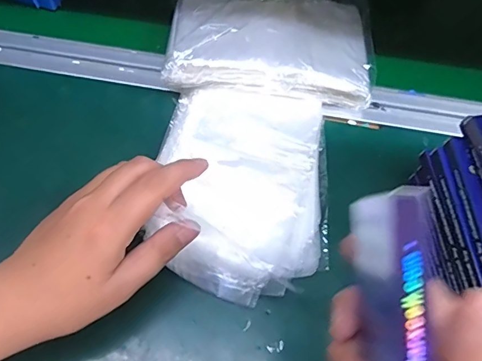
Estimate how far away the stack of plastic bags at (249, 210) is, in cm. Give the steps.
Edge pixels: (239, 89), (239, 305)
Real size ~ 17.6 cm
Size in pixels = 305 - 89 = 216 px
Focal length ~ 450 px
Depth = focal length * real size / size in pixels = 450 * 17.6 / 216 = 36.7 cm
